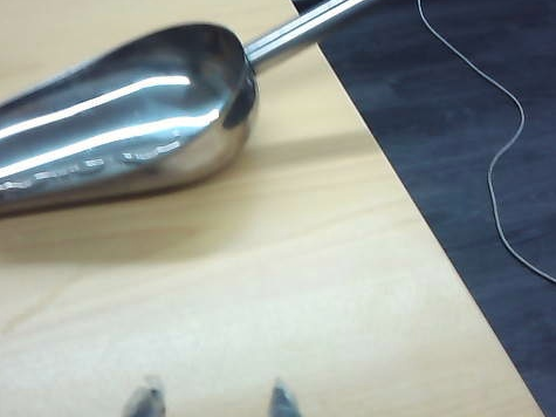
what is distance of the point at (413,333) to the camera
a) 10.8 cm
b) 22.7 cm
b)
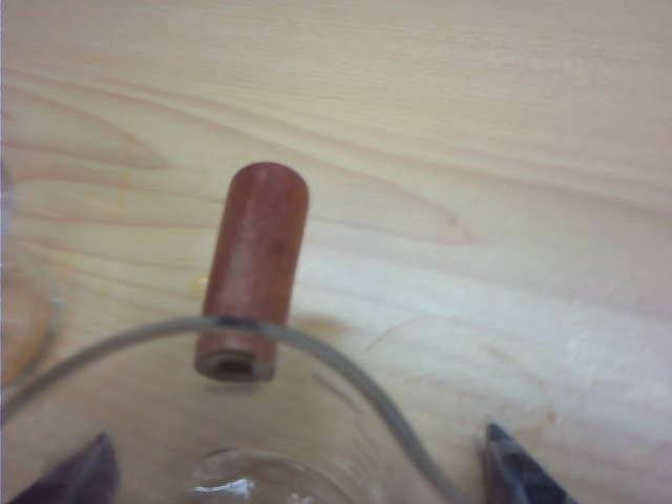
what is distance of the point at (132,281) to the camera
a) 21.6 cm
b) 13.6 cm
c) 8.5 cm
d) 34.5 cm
b)
